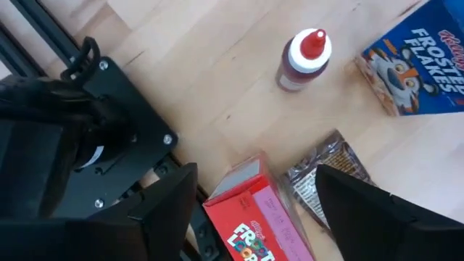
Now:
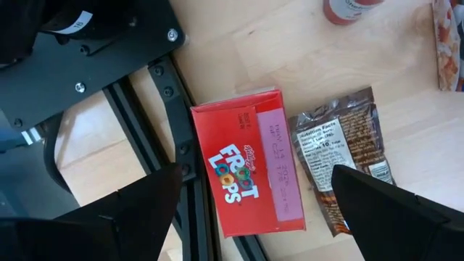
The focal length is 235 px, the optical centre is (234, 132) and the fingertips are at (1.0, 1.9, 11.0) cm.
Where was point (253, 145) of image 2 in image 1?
[257, 219]
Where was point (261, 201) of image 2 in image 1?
out of view
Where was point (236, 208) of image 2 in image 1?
out of view
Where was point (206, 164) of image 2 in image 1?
[227, 245]
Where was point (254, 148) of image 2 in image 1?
[258, 221]
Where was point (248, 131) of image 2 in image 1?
[250, 210]
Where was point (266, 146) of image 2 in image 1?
[267, 216]
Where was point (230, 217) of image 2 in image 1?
out of view
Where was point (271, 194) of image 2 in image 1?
[284, 254]
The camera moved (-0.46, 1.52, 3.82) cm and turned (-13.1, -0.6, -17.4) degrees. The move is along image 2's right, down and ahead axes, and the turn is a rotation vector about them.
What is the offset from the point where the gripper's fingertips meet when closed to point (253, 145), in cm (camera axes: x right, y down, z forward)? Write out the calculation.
Same point in image 1: (257, 219)
Lens distortion: small
With the camera's turn undone = (257, 219) rotated by (13.1, 0.6, 17.4) degrees = (240, 166)
Parallax in y = 166 − 145 = 21 px
Pixels from centre = 166 − 132 = 34 px
Depth = (focal length × move down − pixels from centre × move ahead) / parallax = (235 × 1.52 − 34 × 3.82) / 21 = (357.2 − 129.88) / 21 = 227.32 / 21 = 10.8 cm
Right of the camera = (x − centre x) × depth / focal length = (253 − 234) × 10.8 / 235 = 0.9 cm
Down from the camera = (y − centre y) × depth / focal length = (145 − 132) × 10.8 / 235 = 0.6 cm
Offset = (right, down, depth) − fingertips = (0.9, 0.6, 10.8) − (1.0, 1.9, 11.0) = (-0.1, -1.3, -0.2) cm
Is that point where the fingertips would close? maybe
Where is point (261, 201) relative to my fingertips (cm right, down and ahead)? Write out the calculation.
Same point in image 1: out of view, so can't triangulate
Depth by eye ≈ 11.3 cm
Right of the camera = (x − centre x) × depth / focal length = (261 − 234) × 11.3 / 235 = 1.3 cm
Down from the camera = (y − centre y) × depth / focal length = (201 − 132) × 11.3 / 235 = 3.3 cm
Offset = (right, down, depth) − fingertips = (1.3, 3.3, 11.3) − (1.0, 1.9, 11.0) = (0.3, 1.4, 0.3) cm
Is that point where the fingertips would close? maybe
